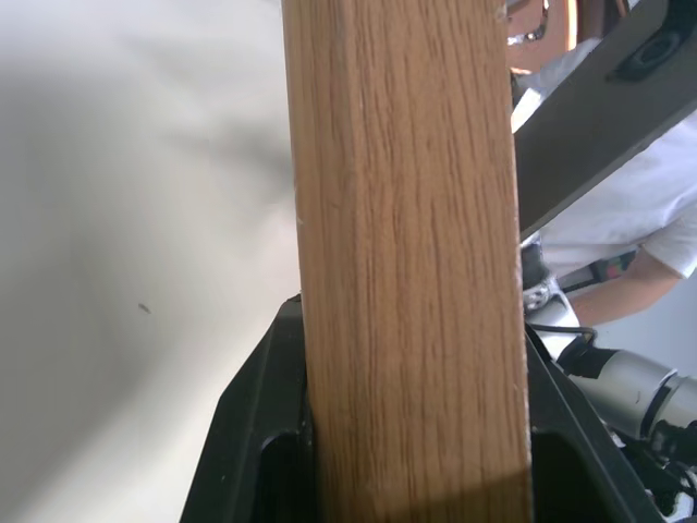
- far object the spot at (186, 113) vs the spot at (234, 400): The spot at (186, 113)
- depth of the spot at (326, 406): 60 mm
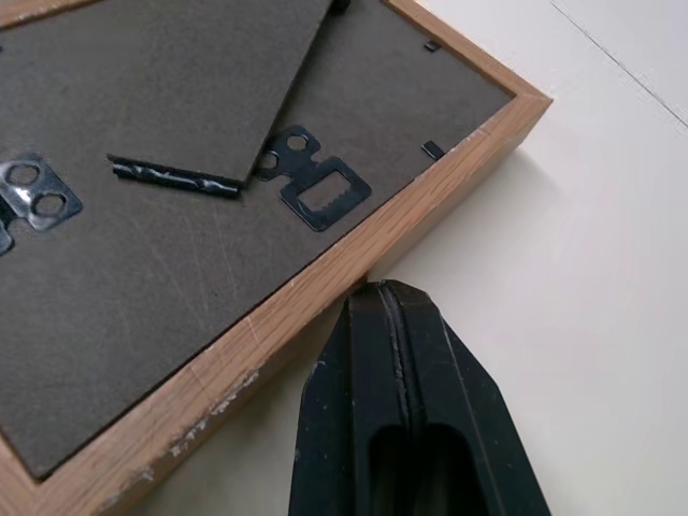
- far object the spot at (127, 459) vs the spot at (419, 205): The spot at (419, 205)
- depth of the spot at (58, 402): 69 mm
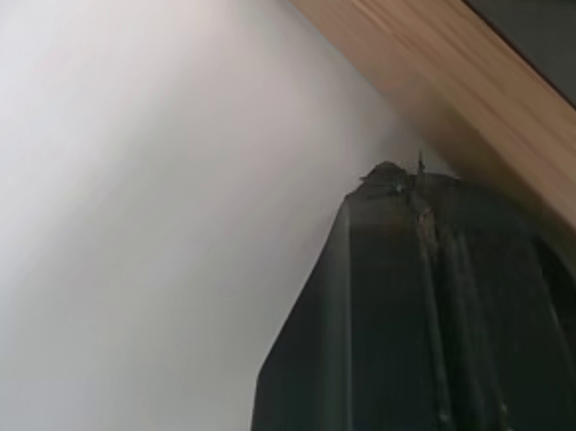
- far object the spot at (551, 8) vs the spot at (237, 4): The spot at (237, 4)
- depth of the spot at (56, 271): 105 mm
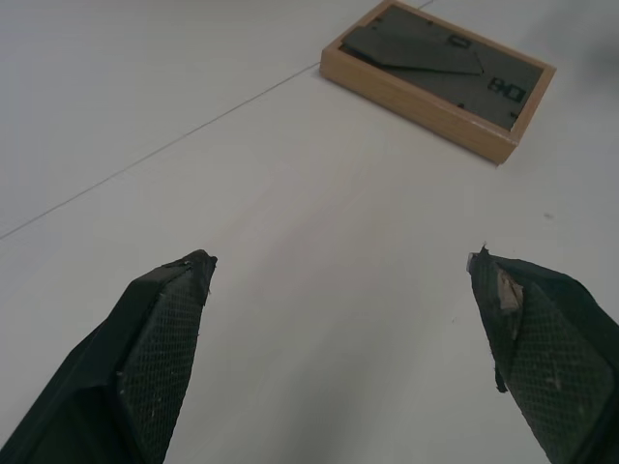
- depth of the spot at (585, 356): 61 mm
